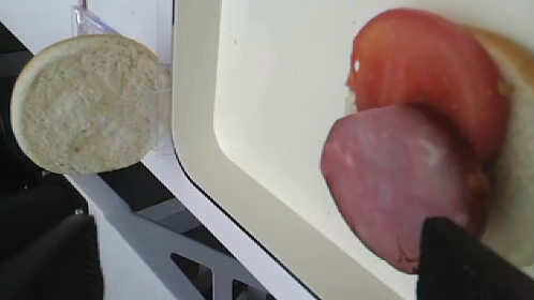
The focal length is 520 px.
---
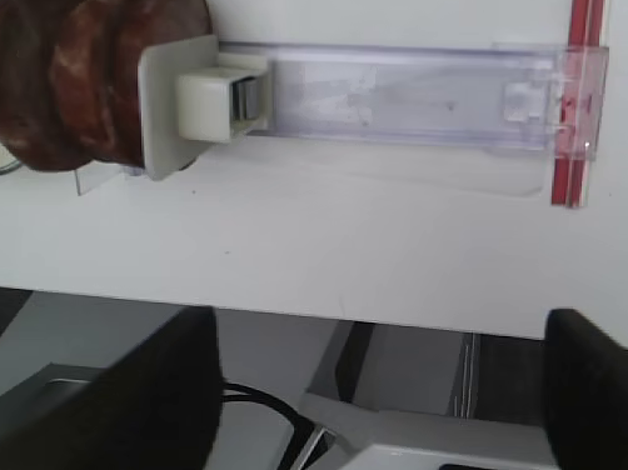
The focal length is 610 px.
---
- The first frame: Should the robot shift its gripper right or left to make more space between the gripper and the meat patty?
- left
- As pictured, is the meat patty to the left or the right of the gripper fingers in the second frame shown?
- left
